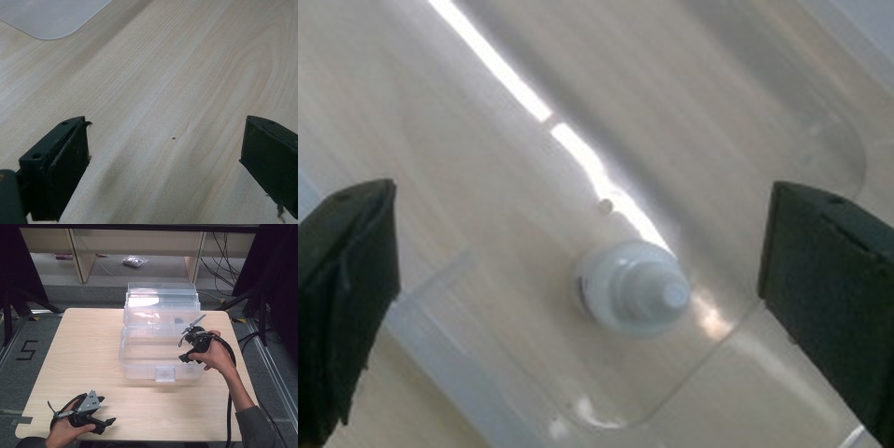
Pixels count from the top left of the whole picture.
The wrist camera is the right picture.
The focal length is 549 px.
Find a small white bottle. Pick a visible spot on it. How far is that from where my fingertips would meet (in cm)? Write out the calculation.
Where the fingertips would meet: pixel (571, 207), depth ≈ 11.2 cm
Small white bottle: pixel (631, 290), depth ≈ 16.2 cm
Ahead = object depth − fingertip depth = 16.2 − 11.2 = 5.0 cm
Right of the fingertips ≈ 2.2 cm
Down from the fingertips ≈ 2.7 cm
Straight-line distance = √(ahead² + right² + down²) = √(5.0² + 2.2² + 2.7²) = 6.1 cm
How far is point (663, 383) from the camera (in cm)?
21.9
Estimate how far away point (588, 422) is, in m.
0.216
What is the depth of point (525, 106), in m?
0.232
